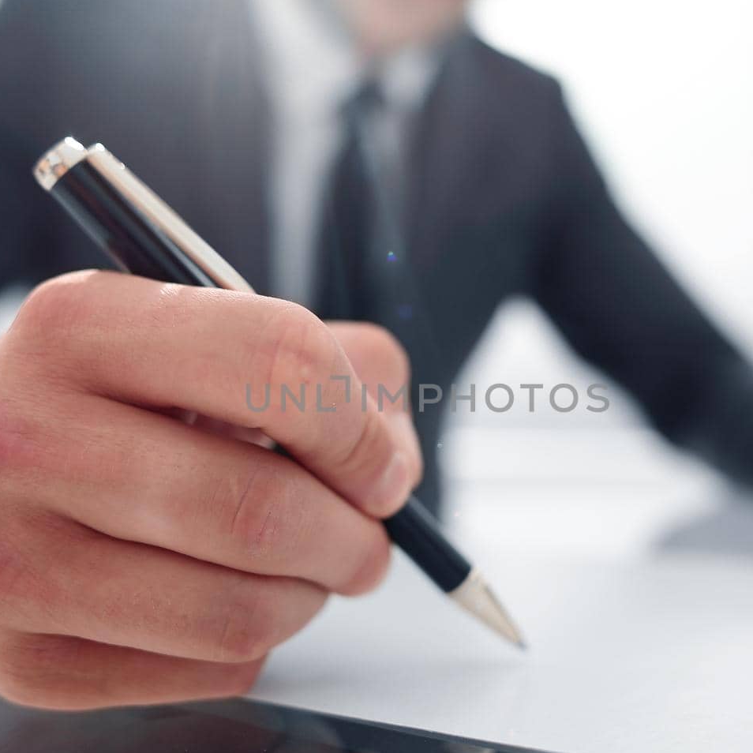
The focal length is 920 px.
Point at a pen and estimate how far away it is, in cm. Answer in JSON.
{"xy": [201, 266], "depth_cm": 17.8}
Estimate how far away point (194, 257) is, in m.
0.18
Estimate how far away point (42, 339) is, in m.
0.17
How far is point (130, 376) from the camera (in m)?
0.17
